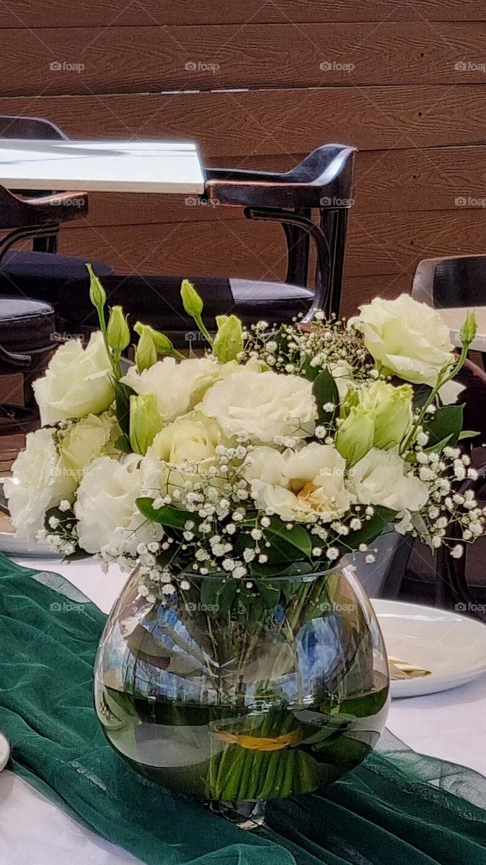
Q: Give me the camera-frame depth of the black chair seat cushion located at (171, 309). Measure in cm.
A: 280.3 centimeters
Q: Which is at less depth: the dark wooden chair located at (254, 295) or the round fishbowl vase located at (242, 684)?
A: the round fishbowl vase
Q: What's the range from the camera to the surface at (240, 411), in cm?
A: 120.3 centimeters
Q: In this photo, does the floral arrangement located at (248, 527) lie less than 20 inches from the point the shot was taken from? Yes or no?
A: no
